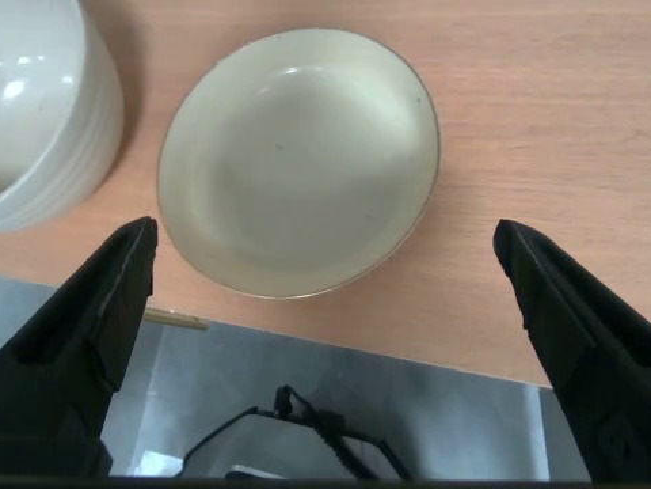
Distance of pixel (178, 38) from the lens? 30.1 centimetres.
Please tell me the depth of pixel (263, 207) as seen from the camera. 24.3 centimetres.
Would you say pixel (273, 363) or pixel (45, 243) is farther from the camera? Pixel (273, 363).
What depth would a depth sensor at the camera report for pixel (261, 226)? 24.0 centimetres.
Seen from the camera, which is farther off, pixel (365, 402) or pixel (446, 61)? Pixel (365, 402).
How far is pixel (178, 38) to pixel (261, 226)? 16.2 centimetres.
